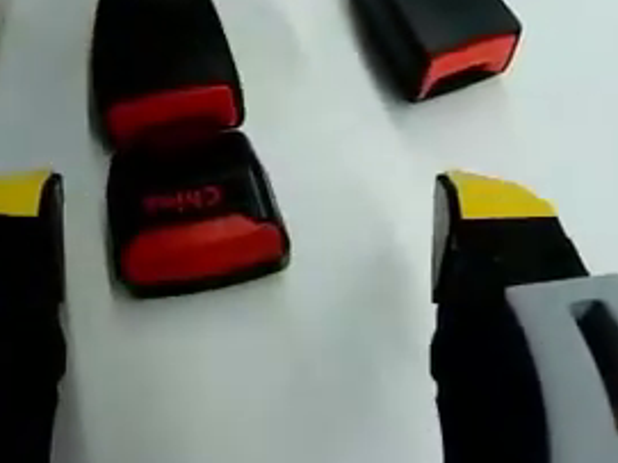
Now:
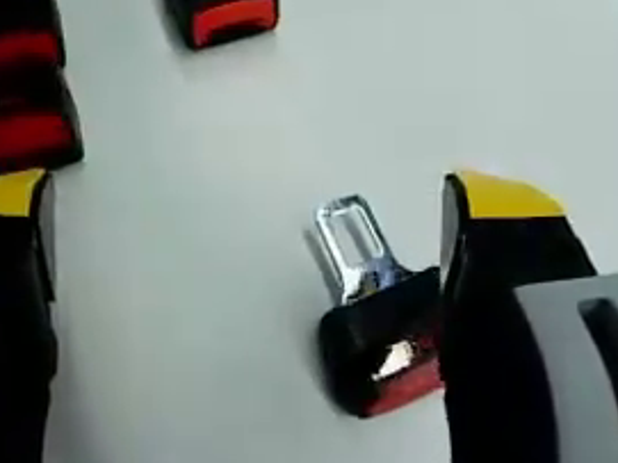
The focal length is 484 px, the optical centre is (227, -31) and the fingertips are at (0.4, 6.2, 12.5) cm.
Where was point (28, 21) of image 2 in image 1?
[190, 64]
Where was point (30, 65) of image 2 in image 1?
[206, 131]
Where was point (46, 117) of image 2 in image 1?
[243, 217]
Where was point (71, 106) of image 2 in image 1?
[269, 191]
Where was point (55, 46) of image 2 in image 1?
[234, 100]
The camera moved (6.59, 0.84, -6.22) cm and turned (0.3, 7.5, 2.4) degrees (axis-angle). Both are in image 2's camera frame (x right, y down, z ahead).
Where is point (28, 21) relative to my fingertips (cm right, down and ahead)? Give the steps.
Same point in image 1: (190, 64)
Lens distortion: too large to triangulate
Estimated depth ≈ 21.5 cm
Right of the camera ≈ -9.5 cm
Down from the camera ≈ 2.5 cm
From the fingertips = (right, down, depth) − fingertips = (-9.5, 2.5, 21.5) − (0.4, 6.2, 12.5) = (-9.9, -3.7, 9.0) cm
If I closed now, would that point be between the fingertips? no
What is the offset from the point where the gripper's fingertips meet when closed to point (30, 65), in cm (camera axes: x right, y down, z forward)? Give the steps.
Same point in image 1: (206, 131)
Lens distortion: too large to triangulate
Estimated depth ≈ 21.1 cm
Right of the camera ≈ -9.3 cm
Down from the camera ≈ 4.5 cm
From the fingertips = (right, down, depth) − fingertips = (-9.3, 4.5, 21.1) − (0.4, 6.2, 12.5) = (-9.7, -1.7, 8.6) cm
If I closed now, would that point be between the fingertips? no
